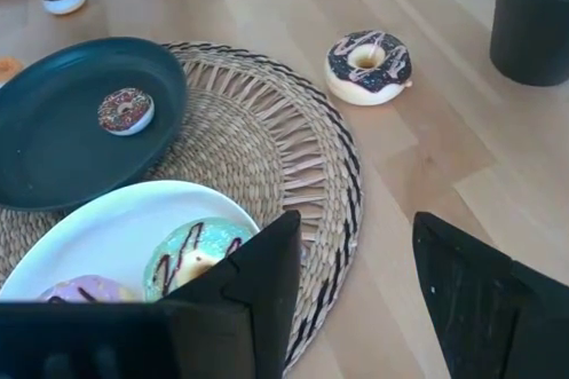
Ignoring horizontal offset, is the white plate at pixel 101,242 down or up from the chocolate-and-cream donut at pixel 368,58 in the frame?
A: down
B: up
A
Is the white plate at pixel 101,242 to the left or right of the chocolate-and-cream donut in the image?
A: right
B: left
B
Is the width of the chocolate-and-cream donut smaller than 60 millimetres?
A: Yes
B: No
B
